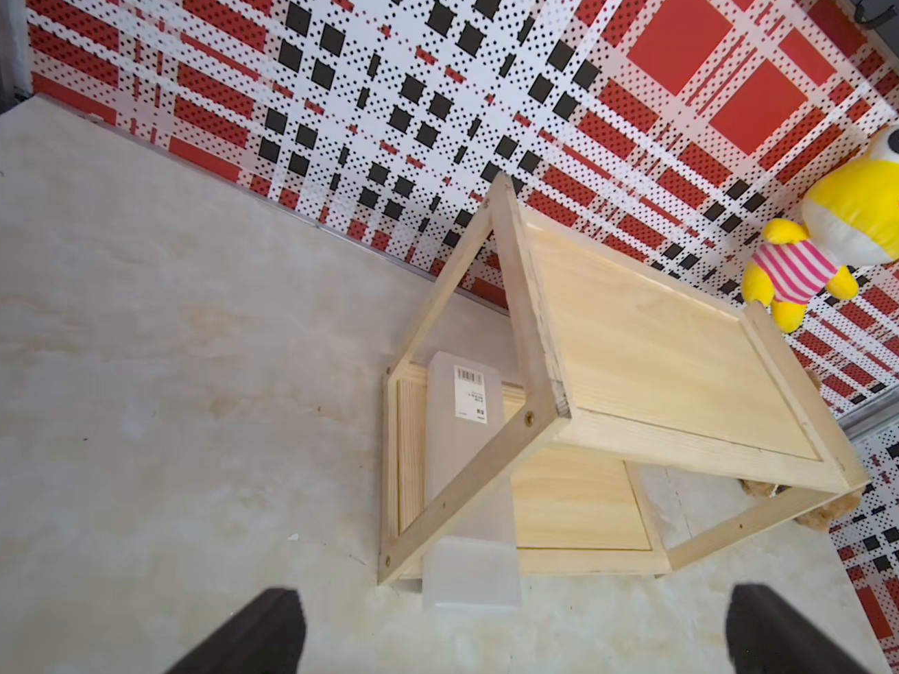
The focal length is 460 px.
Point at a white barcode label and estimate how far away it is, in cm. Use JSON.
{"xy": [472, 402], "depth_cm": 42.9}
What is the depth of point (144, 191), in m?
0.427
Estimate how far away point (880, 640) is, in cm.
72.7
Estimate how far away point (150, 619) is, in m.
0.266
